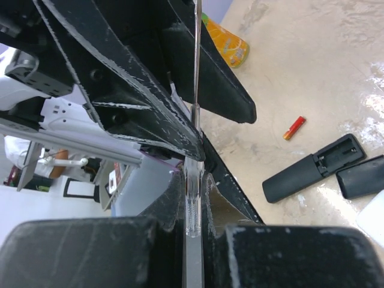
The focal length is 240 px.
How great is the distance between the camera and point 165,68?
0.546 feet

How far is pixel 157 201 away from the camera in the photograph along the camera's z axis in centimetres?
9.5

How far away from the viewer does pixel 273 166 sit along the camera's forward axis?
0.393m

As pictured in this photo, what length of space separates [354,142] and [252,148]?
0.589ft

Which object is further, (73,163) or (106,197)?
(73,163)

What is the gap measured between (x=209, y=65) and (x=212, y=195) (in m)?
0.073

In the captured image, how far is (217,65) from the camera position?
0.127 metres

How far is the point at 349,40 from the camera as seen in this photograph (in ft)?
1.119

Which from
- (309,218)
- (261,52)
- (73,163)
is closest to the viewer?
(309,218)

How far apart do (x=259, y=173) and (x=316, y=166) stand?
110mm

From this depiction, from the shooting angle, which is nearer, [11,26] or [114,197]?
[11,26]

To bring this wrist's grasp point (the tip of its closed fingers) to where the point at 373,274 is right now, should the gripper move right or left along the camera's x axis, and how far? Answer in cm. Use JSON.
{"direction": "right", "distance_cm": 2.4}

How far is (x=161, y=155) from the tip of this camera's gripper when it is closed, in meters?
0.373

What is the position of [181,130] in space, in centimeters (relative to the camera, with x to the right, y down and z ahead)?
(-0.7, -0.8, 11.3)

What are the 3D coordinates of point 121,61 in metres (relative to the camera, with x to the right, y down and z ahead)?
(-0.036, -0.041, 0.111)

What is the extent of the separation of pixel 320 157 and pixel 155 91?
0.933 feet

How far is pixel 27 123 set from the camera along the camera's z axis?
43.1cm

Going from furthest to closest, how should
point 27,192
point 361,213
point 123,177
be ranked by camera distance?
point 27,192
point 123,177
point 361,213

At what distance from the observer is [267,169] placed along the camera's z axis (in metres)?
0.402

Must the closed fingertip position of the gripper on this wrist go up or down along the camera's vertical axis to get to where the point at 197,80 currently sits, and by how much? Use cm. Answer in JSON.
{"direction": "up", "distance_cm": 5.9}

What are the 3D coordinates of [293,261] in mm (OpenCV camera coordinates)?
(13, 15, 31)

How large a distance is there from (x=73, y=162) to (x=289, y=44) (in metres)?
1.530

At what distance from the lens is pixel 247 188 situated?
16.81 inches

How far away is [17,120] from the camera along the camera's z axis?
42.1 cm

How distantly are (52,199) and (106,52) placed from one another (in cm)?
304.8

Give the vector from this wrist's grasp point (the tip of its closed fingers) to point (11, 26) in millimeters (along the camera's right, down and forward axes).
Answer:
(-140, -111, 29)

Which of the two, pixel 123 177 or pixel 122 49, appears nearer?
pixel 122 49
